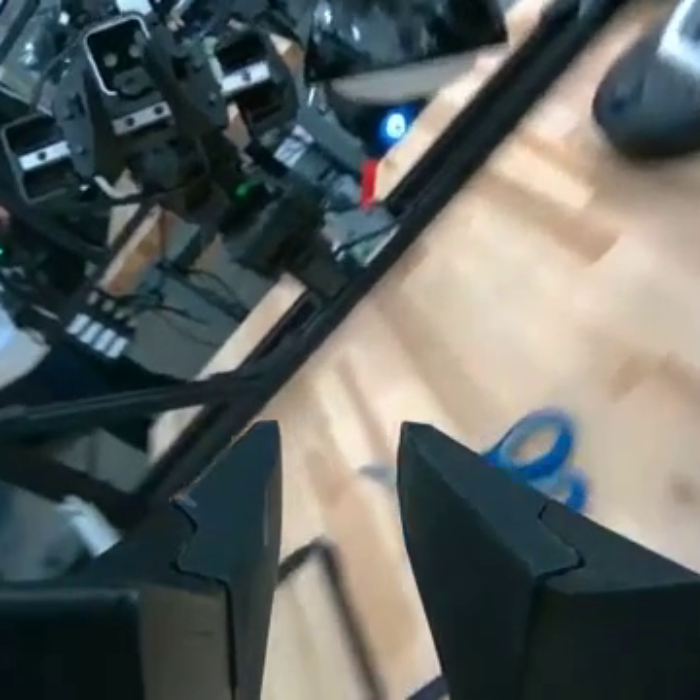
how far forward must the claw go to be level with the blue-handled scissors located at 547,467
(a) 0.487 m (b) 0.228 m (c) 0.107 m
b
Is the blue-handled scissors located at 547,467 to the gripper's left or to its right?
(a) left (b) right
b
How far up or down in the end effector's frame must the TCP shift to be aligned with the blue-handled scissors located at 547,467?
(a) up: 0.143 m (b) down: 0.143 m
b
